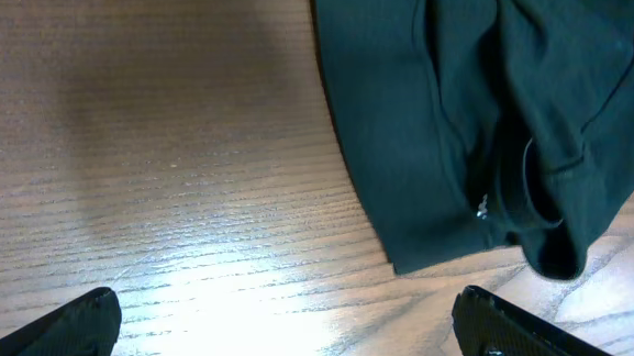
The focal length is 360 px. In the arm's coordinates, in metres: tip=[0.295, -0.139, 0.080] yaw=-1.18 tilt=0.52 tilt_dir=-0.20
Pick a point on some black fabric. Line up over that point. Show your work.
Black fabric: pixel (479, 73)
Where the gripper would land: (231, 240)
Offset right in the picture ≈ 0.145 m
Offset up in the picture ≈ 0.096 m
Picture right, in the arm's axes = (cos(yaw), sin(yaw)) = (cos(-1.18), sin(-1.18)) = (0.381, -0.925)
Picture up, in the arm's axes = (-sin(yaw), cos(yaw)) = (0.925, 0.381)
Move = offset right × picture right + offset up × picture up = 0.145 × (0.381, -0.925) + 0.096 × (0.925, 0.381) = (0.144, -0.098) m
Target = tip + move = (0.295, -0.139) + (0.144, -0.098) = (0.439, -0.237) m
Distance to move = √(0.144² + (-0.098)²) = 0.174 m
Lined up before moving (within 0.02 m)? 0.174 ≥ 0.02, so no
